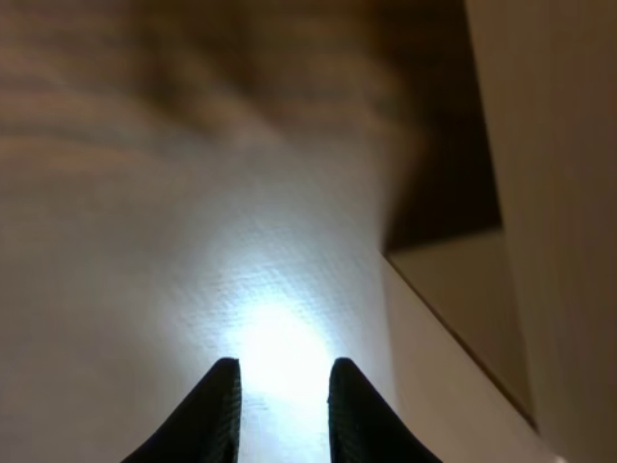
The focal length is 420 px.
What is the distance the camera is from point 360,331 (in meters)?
0.183

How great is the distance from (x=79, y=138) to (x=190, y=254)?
2.24 inches

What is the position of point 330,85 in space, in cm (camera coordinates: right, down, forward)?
(0.8, -5.1, 14.8)

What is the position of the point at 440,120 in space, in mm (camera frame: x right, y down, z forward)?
(49, -41, 159)

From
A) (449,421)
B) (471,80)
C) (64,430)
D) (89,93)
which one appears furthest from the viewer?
(449,421)

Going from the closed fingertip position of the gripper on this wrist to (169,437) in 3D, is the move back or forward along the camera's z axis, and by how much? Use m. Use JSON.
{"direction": "back", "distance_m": 0.036}

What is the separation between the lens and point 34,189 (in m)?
0.142

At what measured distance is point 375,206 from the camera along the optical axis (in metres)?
0.166

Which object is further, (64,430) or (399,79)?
(64,430)

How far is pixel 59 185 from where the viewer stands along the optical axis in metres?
0.143

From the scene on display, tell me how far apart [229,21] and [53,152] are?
7.5 cm

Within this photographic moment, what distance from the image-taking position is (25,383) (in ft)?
0.542

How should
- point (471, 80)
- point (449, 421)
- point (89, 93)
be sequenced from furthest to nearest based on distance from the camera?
point (449, 421)
point (471, 80)
point (89, 93)

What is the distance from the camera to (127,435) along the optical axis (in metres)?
0.182

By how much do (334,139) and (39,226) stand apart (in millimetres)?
113

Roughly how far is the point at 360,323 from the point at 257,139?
0.089 metres

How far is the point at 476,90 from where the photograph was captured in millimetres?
157

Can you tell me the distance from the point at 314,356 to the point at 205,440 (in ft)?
0.419

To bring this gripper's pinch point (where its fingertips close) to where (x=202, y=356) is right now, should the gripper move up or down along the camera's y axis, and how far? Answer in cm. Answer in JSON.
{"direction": "down", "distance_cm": 1.9}

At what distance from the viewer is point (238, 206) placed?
15.6 centimetres

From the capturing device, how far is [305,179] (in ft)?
0.516

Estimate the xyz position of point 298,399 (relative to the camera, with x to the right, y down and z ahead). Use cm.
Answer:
(-0.5, 7.6, 19.0)

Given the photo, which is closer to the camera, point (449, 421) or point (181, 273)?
point (181, 273)

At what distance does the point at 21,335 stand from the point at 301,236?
119 millimetres

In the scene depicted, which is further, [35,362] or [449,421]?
[449,421]

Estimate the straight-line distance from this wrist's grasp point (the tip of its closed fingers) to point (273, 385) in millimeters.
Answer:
97

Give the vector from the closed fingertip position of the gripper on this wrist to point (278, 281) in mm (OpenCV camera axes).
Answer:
(-5, -14, 74)
